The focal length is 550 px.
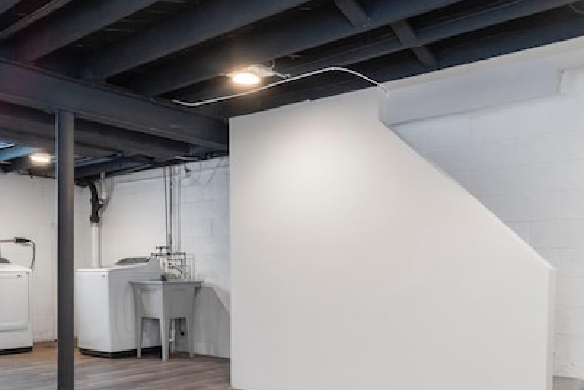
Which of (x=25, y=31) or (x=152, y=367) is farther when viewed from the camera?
(x=152, y=367)

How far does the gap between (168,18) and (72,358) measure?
2.31m

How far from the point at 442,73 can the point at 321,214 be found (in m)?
1.31

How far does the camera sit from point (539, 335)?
2985 mm

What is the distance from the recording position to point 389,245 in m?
3.68

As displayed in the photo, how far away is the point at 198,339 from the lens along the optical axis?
6.30 meters

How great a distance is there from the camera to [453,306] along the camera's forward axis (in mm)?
3334

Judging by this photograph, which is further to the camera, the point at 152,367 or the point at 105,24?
the point at 152,367

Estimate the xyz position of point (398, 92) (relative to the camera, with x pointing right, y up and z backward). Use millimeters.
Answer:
(805, 769, -4181)

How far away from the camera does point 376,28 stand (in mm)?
3171

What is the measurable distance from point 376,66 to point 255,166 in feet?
4.13

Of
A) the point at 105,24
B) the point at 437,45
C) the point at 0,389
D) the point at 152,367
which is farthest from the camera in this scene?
the point at 152,367

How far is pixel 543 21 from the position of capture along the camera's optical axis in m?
3.23

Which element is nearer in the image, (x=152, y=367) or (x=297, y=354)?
(x=297, y=354)

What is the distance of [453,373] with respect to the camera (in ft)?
10.8

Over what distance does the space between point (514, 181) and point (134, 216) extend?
195 inches

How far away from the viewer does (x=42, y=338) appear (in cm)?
746

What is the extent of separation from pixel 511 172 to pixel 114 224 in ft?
17.6

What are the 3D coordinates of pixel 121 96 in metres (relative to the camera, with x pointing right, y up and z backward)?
(-1.24, 0.71, -4.17)

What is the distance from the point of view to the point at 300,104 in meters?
4.29

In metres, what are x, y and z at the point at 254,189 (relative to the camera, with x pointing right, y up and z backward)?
(-0.30, 0.04, -4.50)

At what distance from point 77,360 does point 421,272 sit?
4159 mm

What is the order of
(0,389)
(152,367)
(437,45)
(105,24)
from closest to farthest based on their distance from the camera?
1. (105,24)
2. (437,45)
3. (0,389)
4. (152,367)
